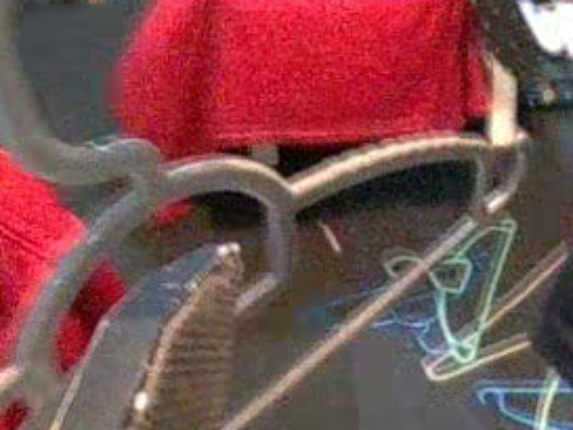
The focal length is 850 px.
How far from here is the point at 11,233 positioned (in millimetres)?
317

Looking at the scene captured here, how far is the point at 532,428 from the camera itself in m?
1.13

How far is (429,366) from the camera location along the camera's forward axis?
1.24 m

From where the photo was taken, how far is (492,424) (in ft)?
3.75

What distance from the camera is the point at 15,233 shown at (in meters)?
0.32

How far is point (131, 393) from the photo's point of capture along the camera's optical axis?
81mm

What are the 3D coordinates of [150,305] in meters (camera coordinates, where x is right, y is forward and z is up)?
(-0.014, 0.091, -0.009)

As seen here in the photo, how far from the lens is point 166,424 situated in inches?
3.29

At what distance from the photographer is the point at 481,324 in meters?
1.29

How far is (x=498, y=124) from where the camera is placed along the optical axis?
1.61 metres
